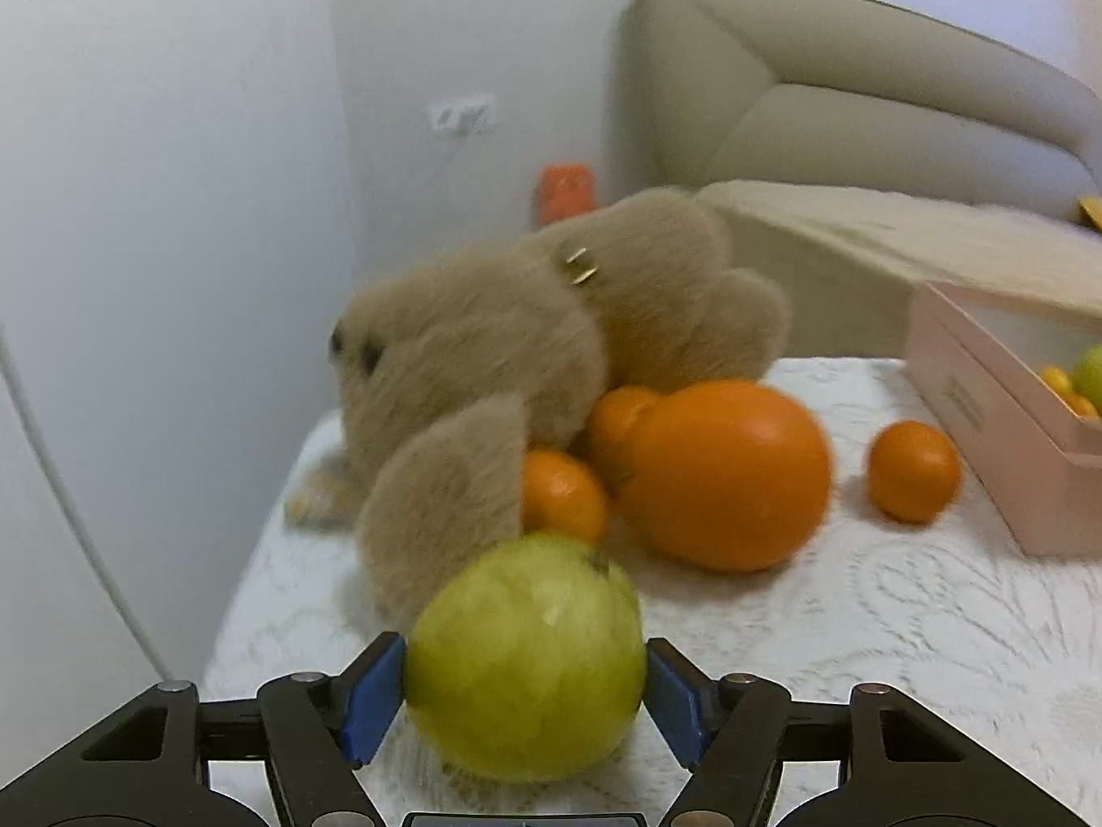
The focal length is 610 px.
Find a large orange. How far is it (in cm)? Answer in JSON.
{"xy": [730, 485], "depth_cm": 18.8}
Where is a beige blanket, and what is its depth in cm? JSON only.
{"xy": [852, 253], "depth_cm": 69.0}
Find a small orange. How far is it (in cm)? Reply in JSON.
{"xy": [915, 470], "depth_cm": 21.4}
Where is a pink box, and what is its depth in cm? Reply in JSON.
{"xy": [969, 382], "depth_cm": 25.1}
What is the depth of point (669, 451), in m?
0.195
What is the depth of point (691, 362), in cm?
26.7
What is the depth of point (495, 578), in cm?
13.1
